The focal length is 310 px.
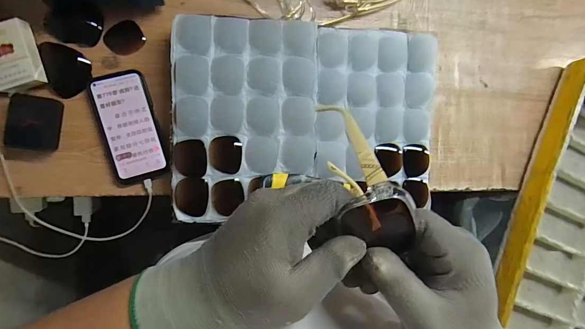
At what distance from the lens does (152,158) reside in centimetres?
48.4

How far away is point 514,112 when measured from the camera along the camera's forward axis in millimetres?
631

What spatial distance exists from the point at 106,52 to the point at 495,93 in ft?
2.306

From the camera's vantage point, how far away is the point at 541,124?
2.090 feet

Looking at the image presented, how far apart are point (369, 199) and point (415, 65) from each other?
1.284 ft

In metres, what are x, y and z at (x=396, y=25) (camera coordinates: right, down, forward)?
(0.191, -0.257, 0.573)

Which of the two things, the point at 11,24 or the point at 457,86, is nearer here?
the point at 11,24

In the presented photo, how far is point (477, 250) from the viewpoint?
218 millimetres

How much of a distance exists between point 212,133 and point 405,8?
0.427 metres

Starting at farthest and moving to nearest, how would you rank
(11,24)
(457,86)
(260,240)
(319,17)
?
(457,86) → (319,17) → (11,24) → (260,240)

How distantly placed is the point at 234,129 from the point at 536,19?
2.106 ft

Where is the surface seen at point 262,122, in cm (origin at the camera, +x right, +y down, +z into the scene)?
(-4.5, -6.4, 47.0)

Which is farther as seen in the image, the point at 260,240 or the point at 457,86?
the point at 457,86

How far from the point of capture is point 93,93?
0.463m

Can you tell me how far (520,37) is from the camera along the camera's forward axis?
2.051 ft

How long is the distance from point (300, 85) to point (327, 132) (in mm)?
84

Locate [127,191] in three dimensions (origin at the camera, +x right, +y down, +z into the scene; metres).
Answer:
(-0.259, 0.042, 0.490)

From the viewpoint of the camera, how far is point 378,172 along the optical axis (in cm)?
20.7

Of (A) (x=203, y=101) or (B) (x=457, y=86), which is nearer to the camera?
(A) (x=203, y=101)

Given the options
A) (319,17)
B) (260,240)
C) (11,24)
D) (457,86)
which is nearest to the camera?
(260,240)

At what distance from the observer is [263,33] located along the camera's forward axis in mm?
467

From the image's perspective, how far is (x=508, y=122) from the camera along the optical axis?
63.4cm

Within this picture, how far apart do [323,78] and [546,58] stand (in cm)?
50.6
